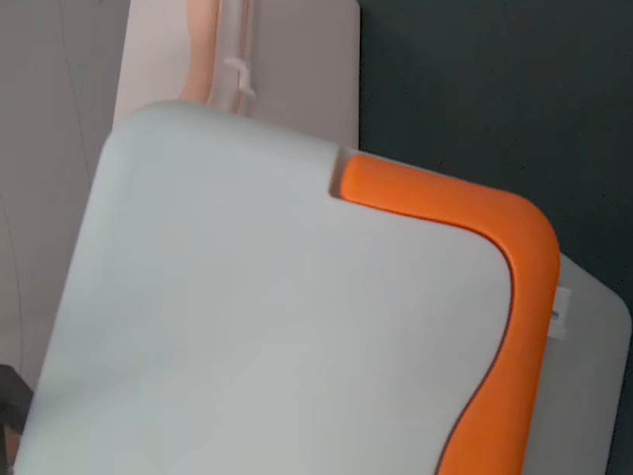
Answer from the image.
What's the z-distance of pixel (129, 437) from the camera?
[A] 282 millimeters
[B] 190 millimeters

[B]

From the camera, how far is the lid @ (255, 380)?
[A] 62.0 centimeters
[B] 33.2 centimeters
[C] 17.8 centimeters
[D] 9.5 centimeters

[C]

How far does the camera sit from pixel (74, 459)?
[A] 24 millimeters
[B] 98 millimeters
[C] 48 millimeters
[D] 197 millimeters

[D]

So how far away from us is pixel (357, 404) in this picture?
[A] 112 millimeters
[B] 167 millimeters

[B]

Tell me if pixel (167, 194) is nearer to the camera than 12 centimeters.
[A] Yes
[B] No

[B]

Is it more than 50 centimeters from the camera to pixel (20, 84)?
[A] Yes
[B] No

[A]

